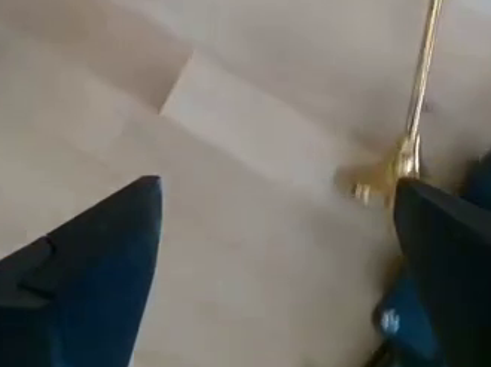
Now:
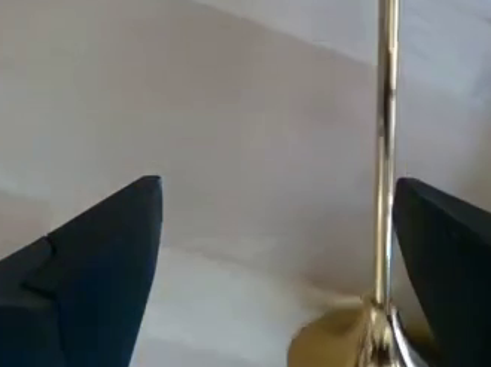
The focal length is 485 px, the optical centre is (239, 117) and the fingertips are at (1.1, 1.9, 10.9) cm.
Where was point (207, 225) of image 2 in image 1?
[295, 79]
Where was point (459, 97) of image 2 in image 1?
out of view
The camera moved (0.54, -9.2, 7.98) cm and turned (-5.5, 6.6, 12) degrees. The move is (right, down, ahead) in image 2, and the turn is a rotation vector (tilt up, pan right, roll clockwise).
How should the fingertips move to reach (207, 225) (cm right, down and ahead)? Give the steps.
In image 1: (295, 79)
Lens distortion: small
Corrected for the turn = (295, 79) rotated by (5.5, -6.6, -12) degrees = (226, 27)
Shift in y = 27 - 225 = -198 px
Pixels from centre = 27 - 117 = -90 px
Depth = (focal length × move down - pixels from centre × move ahead) / shift = (485 × (-9.2) - (-90) × 7.98) / (-198) = (-4462 - (-718.2)) / (-198) = -3743.8 / (-198) = 18.9 cm
Right of the camera = (x - centre x) × depth / focal length = (207 - 239) × 18.9 / 485 = -1.2 cm
Down from the camera = (y - centre y) × depth / focal length = (225 - 117) × 18.9 / 485 = 4.2 cm
Offset = (right, down, depth) - fingertips = (-1.2, 4.2, 18.9) - (1.1, 1.9, 10.9) = (-2.3, 2.3, 8.0) cm
Between the fingers? no
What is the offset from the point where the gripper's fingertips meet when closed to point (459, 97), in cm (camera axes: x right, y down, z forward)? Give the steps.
In image 1: out of view, so can't triangulate
Estimated depth ≈ 17.9 cm
Right of the camera = (x - centre x) × depth / focal length = (459 - 239) × 17.9 / 485 = 8.1 cm
Down from the camera = (y - centre y) × depth / focal length = (97 - 117) × 17.9 / 485 = -0.7 cm
Offset = (right, down, depth) - fingertips = (8.1, -0.7, 17.9) - (1.1, 1.9, 10.9) = (7.0, -2.6, 7.0) cm
Between the fingers? no
